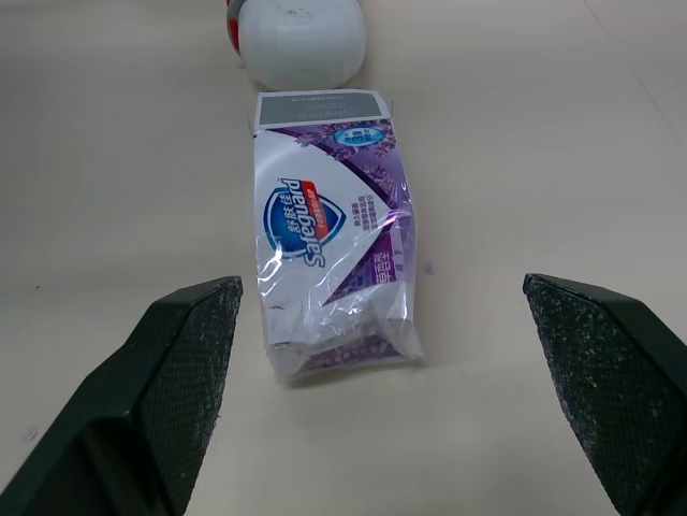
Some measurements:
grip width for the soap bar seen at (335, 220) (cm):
5.5
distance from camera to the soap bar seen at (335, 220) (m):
0.148
